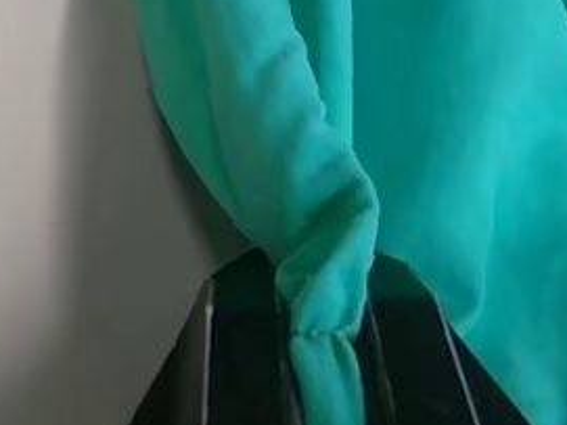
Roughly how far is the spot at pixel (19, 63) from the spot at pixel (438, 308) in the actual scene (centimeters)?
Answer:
6.2 cm.
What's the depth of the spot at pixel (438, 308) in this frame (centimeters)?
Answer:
7.4 cm.
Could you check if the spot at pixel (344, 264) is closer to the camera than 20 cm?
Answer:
Yes.
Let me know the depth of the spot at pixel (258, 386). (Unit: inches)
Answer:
2.5 in.
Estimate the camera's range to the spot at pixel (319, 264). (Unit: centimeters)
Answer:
7.3 cm.
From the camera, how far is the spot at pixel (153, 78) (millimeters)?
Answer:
106 mm.
